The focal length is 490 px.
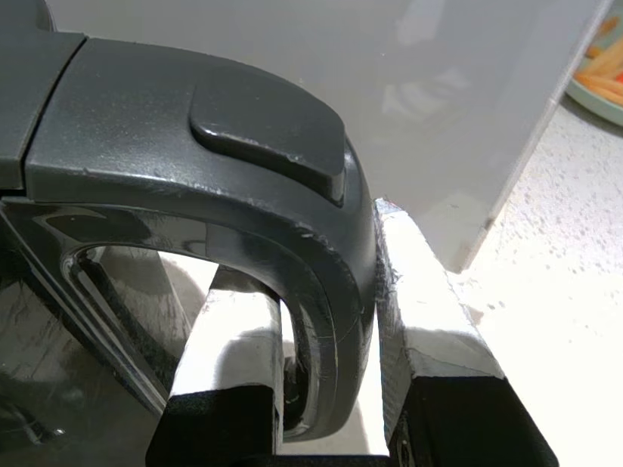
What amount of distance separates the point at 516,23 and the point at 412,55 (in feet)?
0.113

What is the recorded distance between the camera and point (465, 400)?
74mm

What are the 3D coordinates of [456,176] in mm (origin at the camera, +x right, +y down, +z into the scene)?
(60, -24, 214)

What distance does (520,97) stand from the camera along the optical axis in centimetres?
17.7

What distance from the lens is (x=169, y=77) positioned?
81 mm

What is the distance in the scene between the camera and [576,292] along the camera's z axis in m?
0.318

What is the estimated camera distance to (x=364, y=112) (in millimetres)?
204

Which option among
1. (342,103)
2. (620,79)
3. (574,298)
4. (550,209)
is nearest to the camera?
(342,103)

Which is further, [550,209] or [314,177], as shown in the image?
[550,209]

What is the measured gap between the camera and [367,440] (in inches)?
10.02

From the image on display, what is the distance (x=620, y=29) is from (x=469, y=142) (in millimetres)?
382

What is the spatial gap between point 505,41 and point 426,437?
13.8 cm

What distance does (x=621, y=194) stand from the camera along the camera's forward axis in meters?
0.369

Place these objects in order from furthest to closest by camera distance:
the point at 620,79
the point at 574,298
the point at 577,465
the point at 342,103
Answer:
the point at 620,79 > the point at 574,298 > the point at 577,465 > the point at 342,103

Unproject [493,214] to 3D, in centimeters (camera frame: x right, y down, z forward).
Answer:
(7.9, -0.8, 22.4)

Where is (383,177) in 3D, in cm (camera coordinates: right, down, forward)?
(3.2, -2.5, 22.8)

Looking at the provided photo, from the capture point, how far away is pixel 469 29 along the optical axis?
165 mm

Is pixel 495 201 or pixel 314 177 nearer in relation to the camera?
pixel 314 177

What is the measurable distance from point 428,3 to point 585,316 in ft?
0.755

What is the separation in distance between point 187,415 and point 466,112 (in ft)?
0.513

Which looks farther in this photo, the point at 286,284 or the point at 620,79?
the point at 620,79

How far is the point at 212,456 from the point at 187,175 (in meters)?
0.041

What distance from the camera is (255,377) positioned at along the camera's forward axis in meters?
0.079
